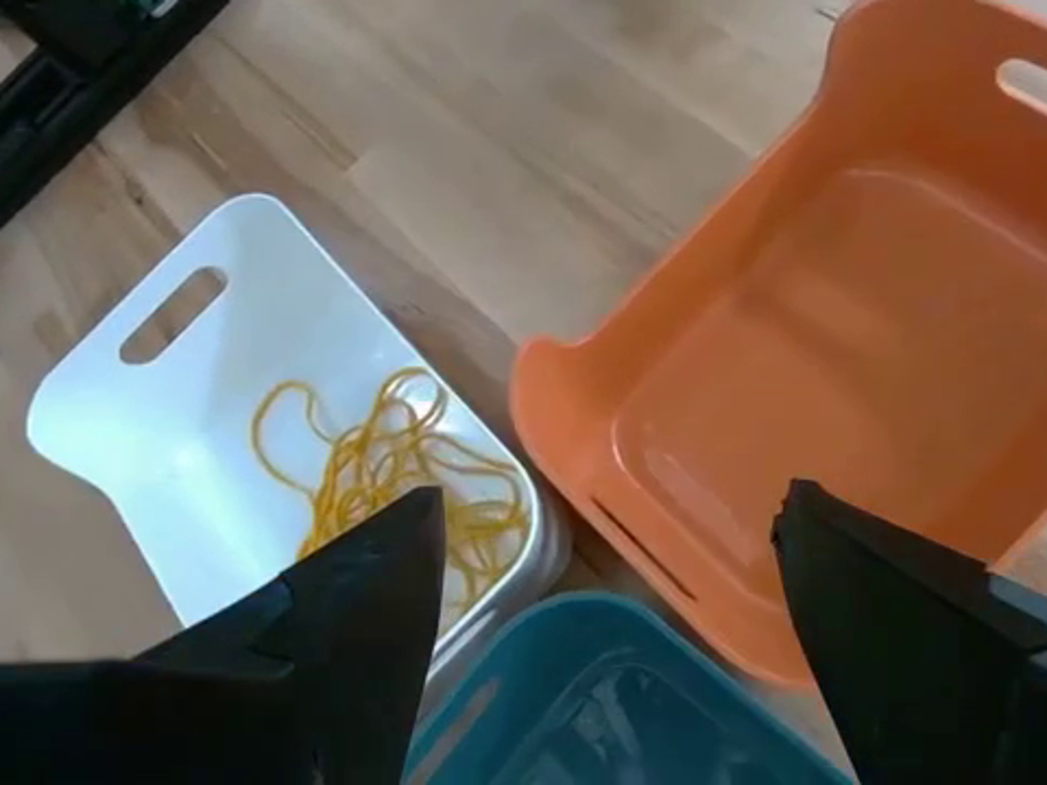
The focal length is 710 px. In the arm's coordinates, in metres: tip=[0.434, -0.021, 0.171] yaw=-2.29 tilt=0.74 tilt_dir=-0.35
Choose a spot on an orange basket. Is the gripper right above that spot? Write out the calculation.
Orange basket: pixel (943, 302)
Going straight down, the gripper lands at: (725, 582)
Gap right in the image: about 0.091 m
Gap up in the image: about 0.105 m
Image right, in the arm's axes = (cos(yaw), sin(yaw)) = (cos(-2.29), sin(-2.29)) = (-0.659, -0.752)
Image up, in the arm's axes = (-sin(yaw), cos(yaw)) = (0.752, -0.659)
Move = gap right * image right + gap up * image up = 0.091 * (-0.659, -0.752) + 0.105 * (0.752, -0.659) = (0.019, -0.138) m
New position = tip + move = (0.434, -0.021) + (0.019, -0.138) = (0.453, -0.159) m
Distance to move = sqrt(0.019^2 + (-0.138)^2) = 0.139 m
Lined up (within 0.02 m)? 0.139 >= 0.02, so no
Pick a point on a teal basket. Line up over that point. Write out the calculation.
Teal basket: pixel (594, 701)
Going straight down, the gripper lands at: (725, 582)
Gap right in the image: about -0.050 m
Gap up in the image: about -0.043 m
Image right, in the arm's axes = (cos(yaw), sin(yaw)) = (cos(-2.29), sin(-2.29)) = (-0.659, -0.752)
Image up, in the arm's axes = (-sin(yaw), cos(yaw)) = (0.752, -0.659)
Move = gap right * image right + gap up * image up = -0.050 * (-0.659, -0.752) + (-0.043) * (0.752, -0.659) = (0.001, 0.066) m
New position = tip + move = (0.434, -0.021) + (0.001, 0.066) = (0.435, 0.045) m
Distance to move = sqrt(0.001^2 + 0.066^2) = 0.066 m
Lined up to begin with (within 0.02 m)? 0.066 >= 0.02, so no
